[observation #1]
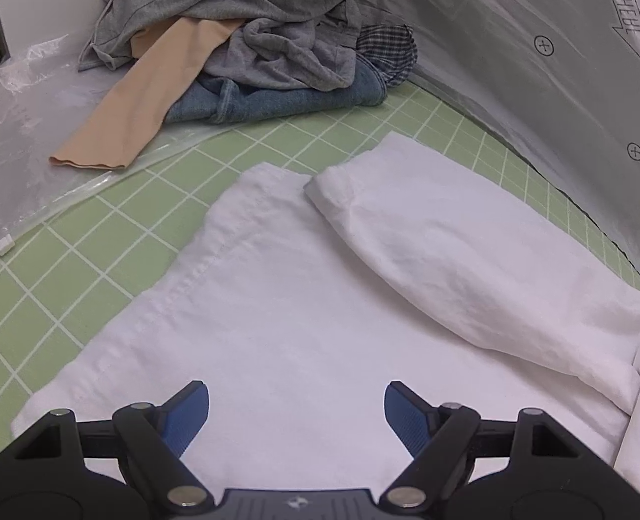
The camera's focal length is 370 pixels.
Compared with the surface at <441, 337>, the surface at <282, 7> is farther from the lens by 0.094 m.
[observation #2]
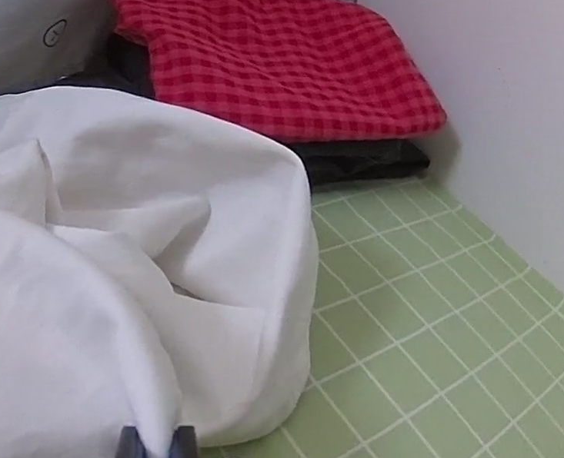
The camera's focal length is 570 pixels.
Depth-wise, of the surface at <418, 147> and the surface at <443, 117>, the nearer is the surface at <443, 117>.
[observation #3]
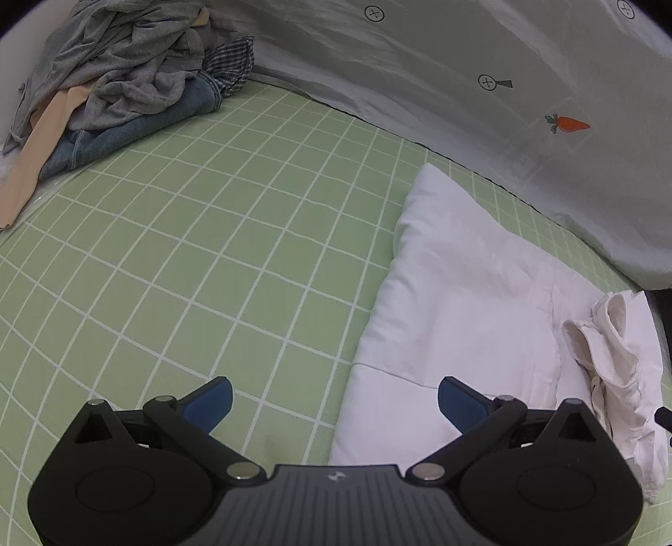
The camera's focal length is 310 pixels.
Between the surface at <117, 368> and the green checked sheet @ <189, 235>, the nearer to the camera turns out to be the surface at <117, 368>.
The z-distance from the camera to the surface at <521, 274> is 0.285 m.
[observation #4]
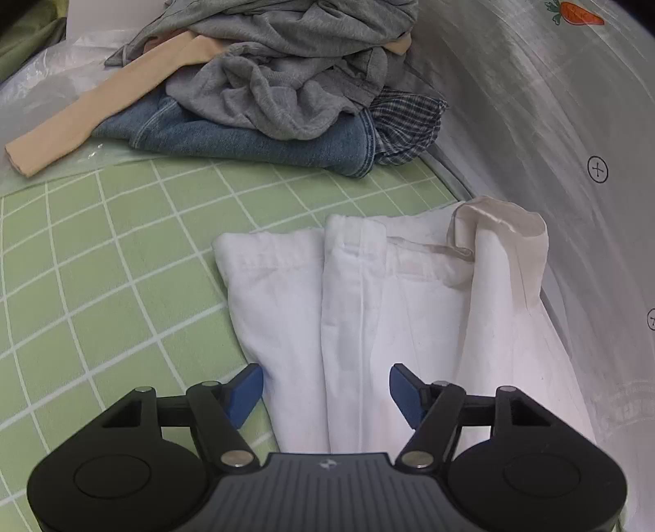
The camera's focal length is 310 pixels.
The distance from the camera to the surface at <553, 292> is 0.280 m.
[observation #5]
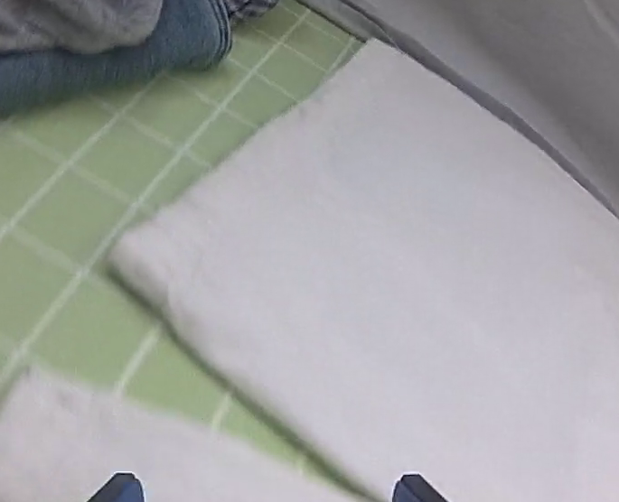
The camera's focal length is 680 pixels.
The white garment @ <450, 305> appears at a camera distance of 0.346 m.
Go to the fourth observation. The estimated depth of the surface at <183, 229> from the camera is 0.180 m.
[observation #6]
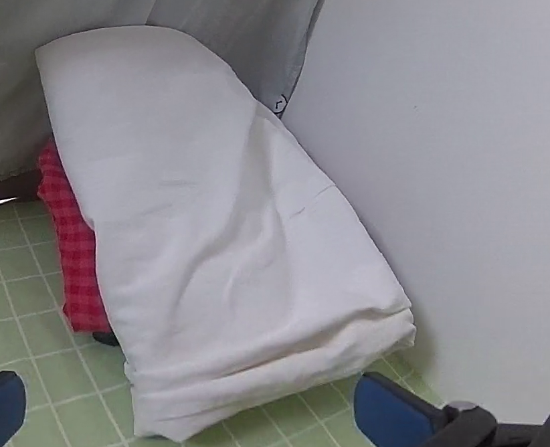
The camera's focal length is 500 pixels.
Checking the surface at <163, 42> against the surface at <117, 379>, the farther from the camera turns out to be the surface at <163, 42>.
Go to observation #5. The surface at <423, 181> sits 0.394 m from the camera.
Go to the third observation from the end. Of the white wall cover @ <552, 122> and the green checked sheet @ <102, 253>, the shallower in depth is the green checked sheet.
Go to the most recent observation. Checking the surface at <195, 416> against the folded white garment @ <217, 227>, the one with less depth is the surface at <195, 416>.
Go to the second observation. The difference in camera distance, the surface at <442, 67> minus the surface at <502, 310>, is 0.093 m.
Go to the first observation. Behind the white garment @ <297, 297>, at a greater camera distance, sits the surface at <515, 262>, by 0.053 m.
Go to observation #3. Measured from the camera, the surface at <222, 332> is 0.199 m away.
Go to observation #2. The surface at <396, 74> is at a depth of 0.469 m.
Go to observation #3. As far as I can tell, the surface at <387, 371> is 0.205 m from the camera.
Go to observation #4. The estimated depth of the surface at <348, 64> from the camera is 0.259 m.
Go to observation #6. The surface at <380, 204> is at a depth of 0.491 m.
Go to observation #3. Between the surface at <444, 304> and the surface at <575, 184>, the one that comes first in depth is the surface at <444, 304>.
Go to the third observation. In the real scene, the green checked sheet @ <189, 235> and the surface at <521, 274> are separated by 0.321 m, point to point.
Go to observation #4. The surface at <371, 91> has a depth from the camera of 0.276 m.
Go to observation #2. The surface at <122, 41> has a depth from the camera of 0.496 m.
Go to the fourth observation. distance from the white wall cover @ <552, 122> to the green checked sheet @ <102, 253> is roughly 0.408 m
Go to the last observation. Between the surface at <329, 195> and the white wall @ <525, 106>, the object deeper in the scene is the surface at <329, 195>.
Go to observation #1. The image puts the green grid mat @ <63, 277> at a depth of 0.207 m.
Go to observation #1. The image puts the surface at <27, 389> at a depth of 0.159 m.
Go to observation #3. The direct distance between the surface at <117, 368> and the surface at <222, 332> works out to 0.080 m.
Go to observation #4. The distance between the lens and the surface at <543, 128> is 0.222 m.
